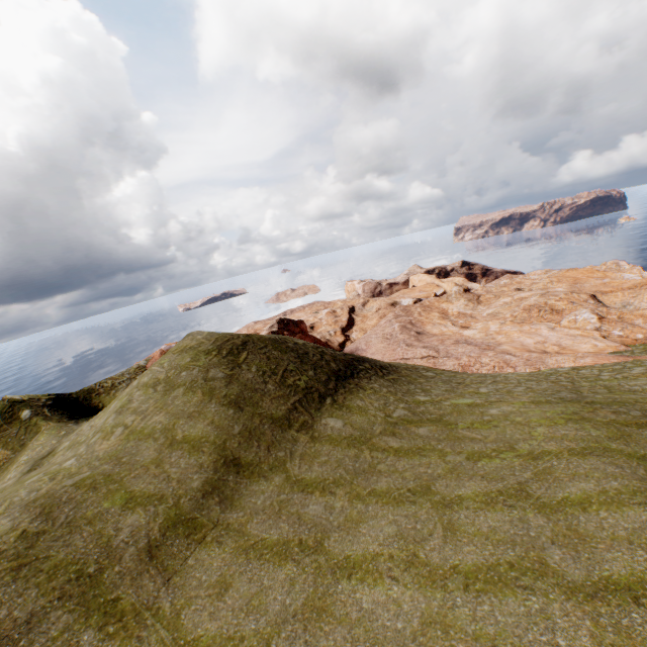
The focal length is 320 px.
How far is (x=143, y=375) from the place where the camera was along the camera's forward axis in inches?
848

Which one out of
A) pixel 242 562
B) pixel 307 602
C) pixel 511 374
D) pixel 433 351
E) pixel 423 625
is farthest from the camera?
pixel 433 351

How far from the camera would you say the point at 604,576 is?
681 cm

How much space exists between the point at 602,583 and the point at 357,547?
5820 millimetres

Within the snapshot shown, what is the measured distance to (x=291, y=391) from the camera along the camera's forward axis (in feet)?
62.2

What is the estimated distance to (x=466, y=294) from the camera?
185 ft

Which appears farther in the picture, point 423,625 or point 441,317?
point 441,317

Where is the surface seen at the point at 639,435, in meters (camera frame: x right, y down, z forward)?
(12.08, 4.27, 12.38)

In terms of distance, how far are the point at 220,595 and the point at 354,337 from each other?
4967 cm

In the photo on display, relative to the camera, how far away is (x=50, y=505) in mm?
12312

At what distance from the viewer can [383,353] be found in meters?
44.0

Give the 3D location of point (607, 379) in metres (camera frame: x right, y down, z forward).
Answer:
(18.64, 3.69, 21.27)

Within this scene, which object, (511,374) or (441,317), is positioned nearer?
(511,374)

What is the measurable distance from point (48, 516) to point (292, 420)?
1007 cm

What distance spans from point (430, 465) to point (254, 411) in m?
8.93

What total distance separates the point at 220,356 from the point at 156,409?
4697 mm

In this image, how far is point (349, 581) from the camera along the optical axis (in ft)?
28.6

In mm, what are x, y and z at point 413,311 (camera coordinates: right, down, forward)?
(14972, -1924, 53531)

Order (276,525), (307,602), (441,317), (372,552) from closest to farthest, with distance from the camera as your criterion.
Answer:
(307,602), (372,552), (276,525), (441,317)

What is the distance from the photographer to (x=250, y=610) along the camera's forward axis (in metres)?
8.54

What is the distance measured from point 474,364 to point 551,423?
16.3m

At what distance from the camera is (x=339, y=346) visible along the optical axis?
53.5 m

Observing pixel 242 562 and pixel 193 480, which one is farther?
pixel 193 480
